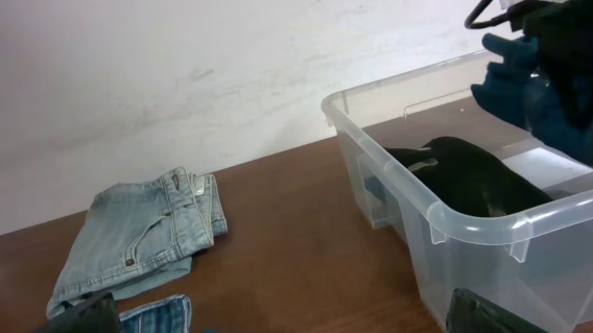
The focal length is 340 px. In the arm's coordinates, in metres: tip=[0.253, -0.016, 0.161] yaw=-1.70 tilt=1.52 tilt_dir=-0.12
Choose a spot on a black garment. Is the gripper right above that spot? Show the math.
Black garment: at (463, 172)
Spot straight below the gripper: below the picture
Error right in the picture ≈ 0.141 m
Error up in the picture ≈ 0.205 m
Picture right, in the arm's axes = (cos(yaw), sin(yaw)) = (cos(-1.70), sin(-1.70)) = (-0.129, -0.992)
Picture up, in the arm's axes = (-sin(yaw), cos(yaw)) = (0.992, -0.129)
Move = error right · picture right + error up · picture up = 0.141 · (-0.129, -0.992) + 0.205 · (0.992, -0.129) = (0.185, -0.166) m
New position = tip + move = (0.253, -0.016) + (0.185, -0.166) = (0.438, -0.182) m
Length of the move = √(0.185² + (-0.166)²) = 0.249 m
Lined up (within 0.02 m)? 0.249 ≥ 0.02, so no
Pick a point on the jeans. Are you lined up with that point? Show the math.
Jeans: at (156, 220)
Spot straight below the gripper: below the picture
Error right in the picture ≈ -0.221 m
Error up in the picture ≈ 0.321 m
Picture right, in the arm's axes = (cos(yaw), sin(yaw)) = (cos(-1.70), sin(-1.70)) = (-0.129, -0.992)
Picture up, in the arm's axes = (-sin(yaw), cos(yaw)) = (0.992, -0.129)
Move = error right · picture right + error up · picture up = -0.221 · (-0.129, -0.992) + 0.321 · (0.992, -0.129) = (0.347, 0.178) m
New position = tip + move = (0.253, -0.016) + (0.347, 0.178) = (0.600, 0.162) m
Length of the move = √(0.347² + 0.178²) = 0.390 m
Lined up (within 0.02 m)? 0.390 ≥ 0.02, so no
